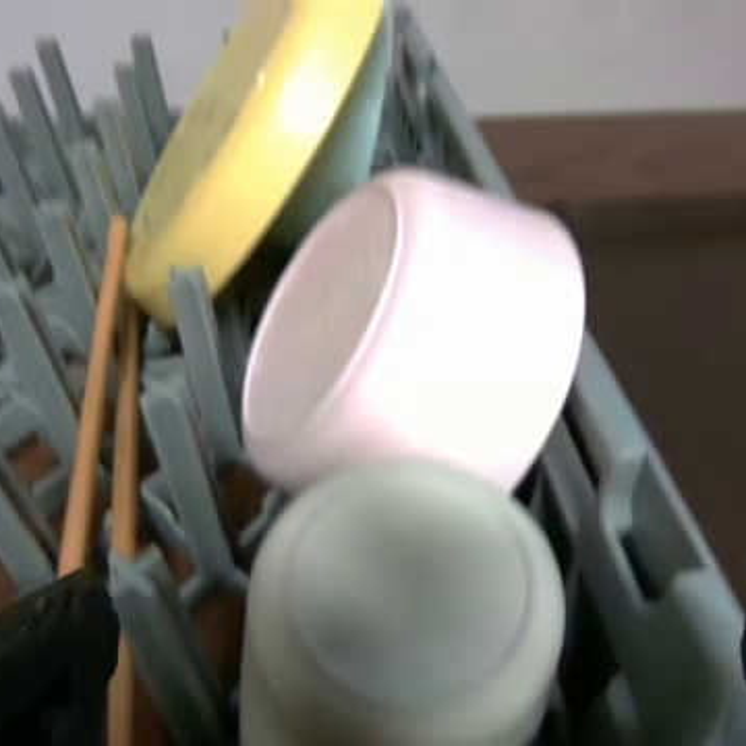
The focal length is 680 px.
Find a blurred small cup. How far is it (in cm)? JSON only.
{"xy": [396, 601], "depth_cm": 11.7}
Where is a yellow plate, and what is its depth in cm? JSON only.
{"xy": [253, 144], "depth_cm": 21.0}
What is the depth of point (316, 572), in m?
0.12
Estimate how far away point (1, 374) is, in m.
0.29
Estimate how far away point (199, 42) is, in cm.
49.1
